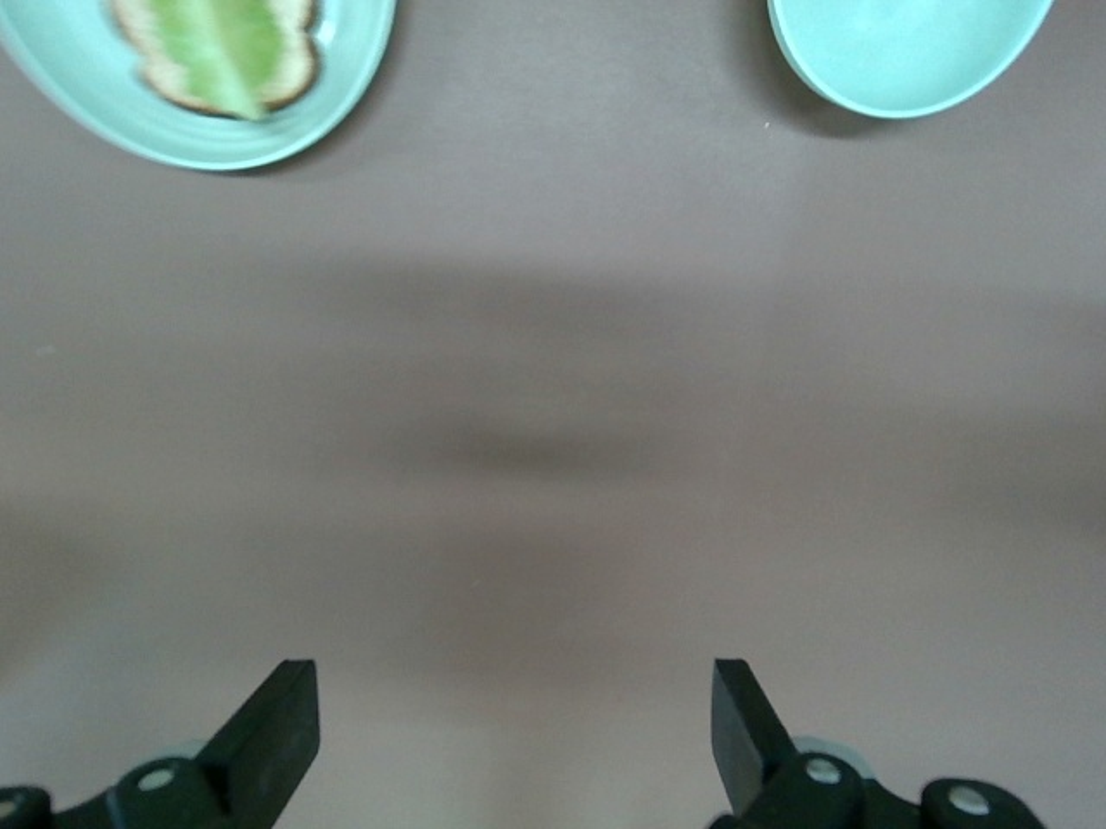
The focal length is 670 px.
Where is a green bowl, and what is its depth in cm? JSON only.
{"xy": [908, 52], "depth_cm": 34.5}
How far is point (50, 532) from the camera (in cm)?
44.5
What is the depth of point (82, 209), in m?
0.377
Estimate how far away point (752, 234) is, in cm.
39.0
